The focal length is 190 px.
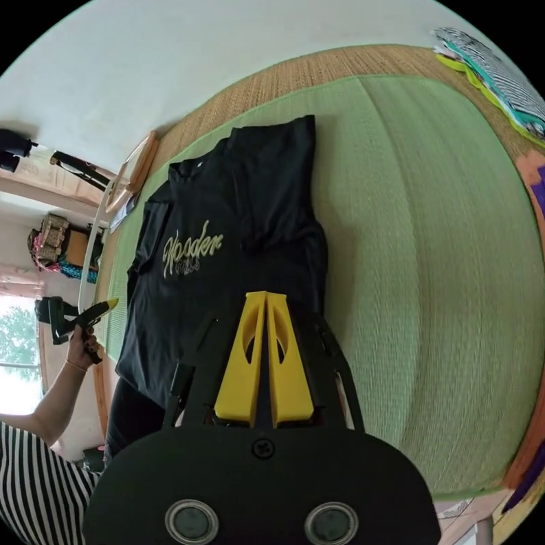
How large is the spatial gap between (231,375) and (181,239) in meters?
0.41

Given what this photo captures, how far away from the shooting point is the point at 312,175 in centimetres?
27.9

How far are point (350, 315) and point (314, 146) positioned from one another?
0.27 meters

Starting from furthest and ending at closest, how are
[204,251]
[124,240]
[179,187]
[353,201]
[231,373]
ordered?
[124,240] → [179,187] → [204,251] → [353,201] → [231,373]

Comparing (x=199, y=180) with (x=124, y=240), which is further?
(x=124, y=240)

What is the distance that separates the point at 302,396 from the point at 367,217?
228 millimetres

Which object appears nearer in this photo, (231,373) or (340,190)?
(231,373)

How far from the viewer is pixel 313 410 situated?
5.5 cm

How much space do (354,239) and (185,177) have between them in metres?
0.46

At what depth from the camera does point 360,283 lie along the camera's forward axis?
21.2 cm

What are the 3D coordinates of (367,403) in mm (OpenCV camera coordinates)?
(109, 142, 169)

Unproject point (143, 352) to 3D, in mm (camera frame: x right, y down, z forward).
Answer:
(-329, 191, 394)

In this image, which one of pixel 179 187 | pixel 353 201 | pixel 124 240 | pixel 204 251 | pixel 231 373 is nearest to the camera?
pixel 231 373

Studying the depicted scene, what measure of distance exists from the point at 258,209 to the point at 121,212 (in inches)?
32.04

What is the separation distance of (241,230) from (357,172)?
0.20 meters

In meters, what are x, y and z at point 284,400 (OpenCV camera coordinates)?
(0.005, 0.045, 0.059)

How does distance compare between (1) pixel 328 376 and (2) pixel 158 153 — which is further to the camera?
(2) pixel 158 153

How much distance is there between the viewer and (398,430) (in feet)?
0.46

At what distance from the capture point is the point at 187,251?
386 mm

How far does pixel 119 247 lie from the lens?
2.254ft

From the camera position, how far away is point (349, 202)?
0.24 m

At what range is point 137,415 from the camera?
0.34 m

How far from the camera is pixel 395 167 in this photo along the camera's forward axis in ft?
0.71
